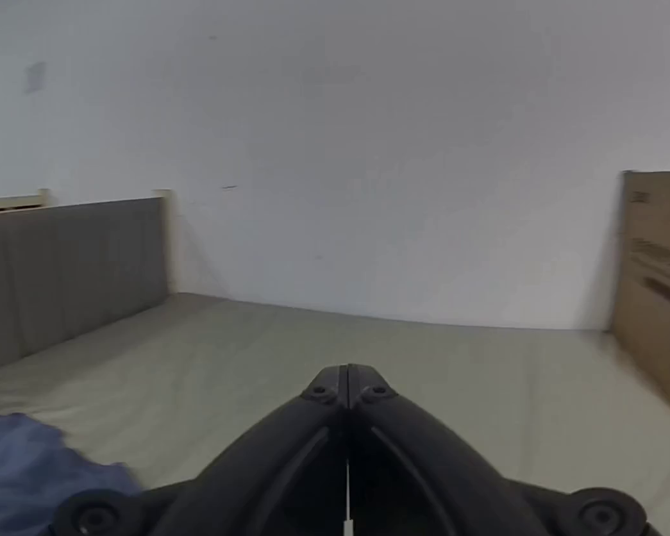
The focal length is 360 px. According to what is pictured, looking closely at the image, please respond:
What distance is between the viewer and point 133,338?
2.886 feet

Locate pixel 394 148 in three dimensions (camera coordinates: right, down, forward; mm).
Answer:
(172, -341, 996)

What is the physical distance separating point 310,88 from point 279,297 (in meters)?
0.68

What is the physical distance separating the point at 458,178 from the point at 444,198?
7.0cm

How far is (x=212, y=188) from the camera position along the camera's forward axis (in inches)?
46.67

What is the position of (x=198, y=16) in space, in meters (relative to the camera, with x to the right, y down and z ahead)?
(-0.513, -0.896, 1.053)

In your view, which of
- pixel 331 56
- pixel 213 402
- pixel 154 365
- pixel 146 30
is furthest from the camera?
pixel 146 30

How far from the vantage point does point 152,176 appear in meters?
1.25

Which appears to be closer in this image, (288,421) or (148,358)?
(288,421)

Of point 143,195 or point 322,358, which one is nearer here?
point 322,358

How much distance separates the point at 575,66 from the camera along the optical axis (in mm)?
787

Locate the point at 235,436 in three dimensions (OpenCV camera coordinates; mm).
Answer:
(-165, 285, 562)

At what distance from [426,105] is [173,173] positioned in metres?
0.91

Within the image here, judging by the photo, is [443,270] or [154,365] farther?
[443,270]

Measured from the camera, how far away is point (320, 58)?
986mm

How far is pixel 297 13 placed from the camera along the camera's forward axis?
96.5 cm

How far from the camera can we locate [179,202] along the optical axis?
123.6 centimetres

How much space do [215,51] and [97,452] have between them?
1.21 meters

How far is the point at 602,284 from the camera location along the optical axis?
0.91 meters

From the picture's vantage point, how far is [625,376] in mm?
661

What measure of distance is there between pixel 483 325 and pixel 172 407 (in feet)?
2.85

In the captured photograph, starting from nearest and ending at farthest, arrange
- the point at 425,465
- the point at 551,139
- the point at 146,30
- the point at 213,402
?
the point at 425,465, the point at 213,402, the point at 551,139, the point at 146,30

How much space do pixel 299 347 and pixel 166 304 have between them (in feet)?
1.80
